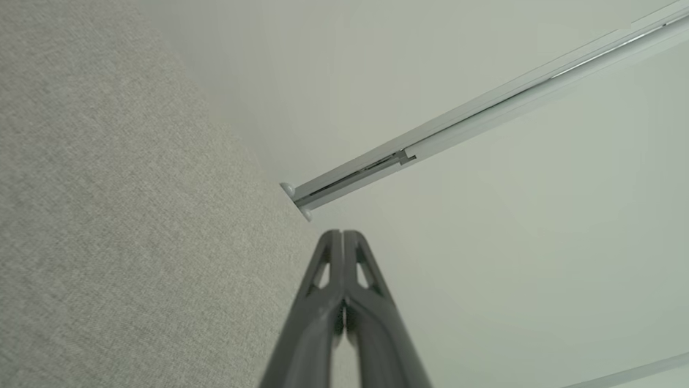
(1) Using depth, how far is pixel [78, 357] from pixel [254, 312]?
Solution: 12.2cm.
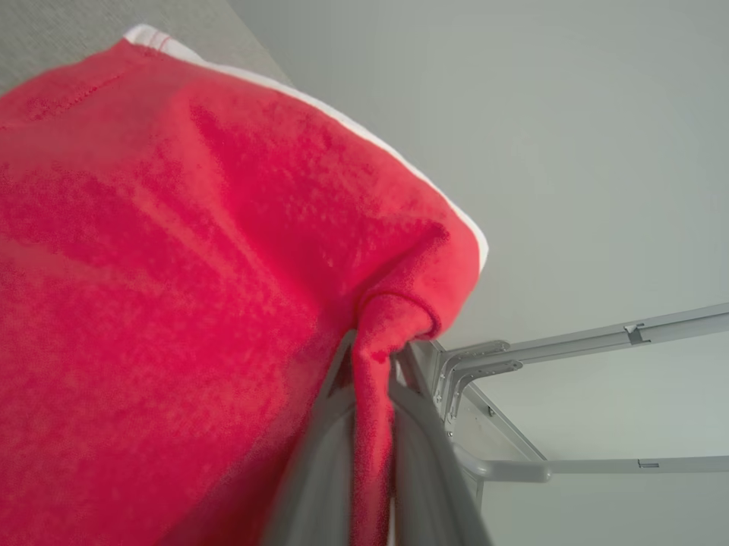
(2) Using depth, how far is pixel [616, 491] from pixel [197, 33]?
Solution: 94.6cm.
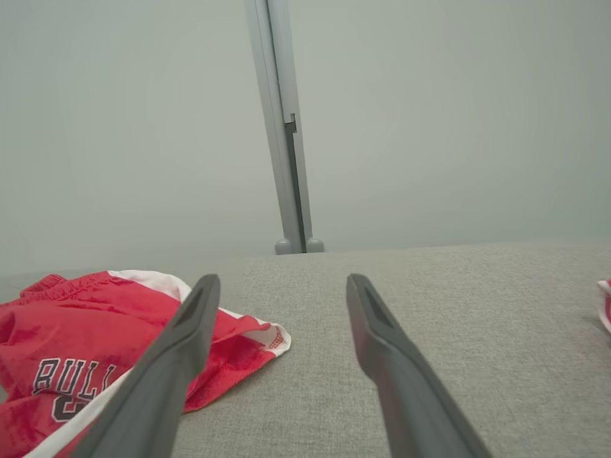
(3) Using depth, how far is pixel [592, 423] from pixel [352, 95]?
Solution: 55.9cm.
